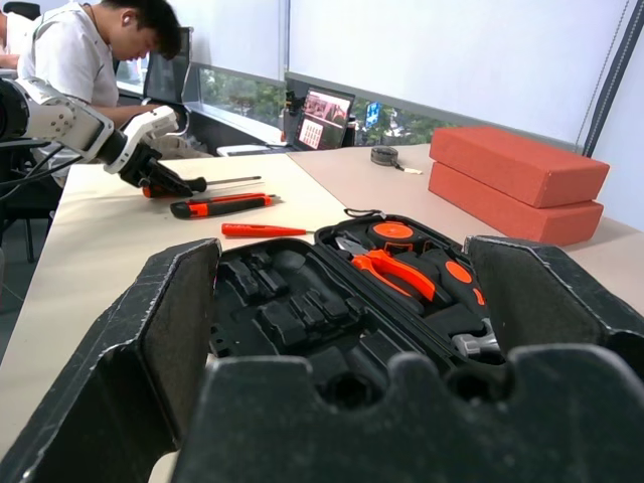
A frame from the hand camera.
How far is the spot at (543, 102) from me, looking through this camera? Roughly 82.8 cm
Let me know how far beyond the spot at (220, 331) the spot at (103, 75) sits along the viewing direction. Roughly 77.7 cm
between the spot at (548, 227) and the spot at (434, 115) which is further from camera The spot at (434, 115)
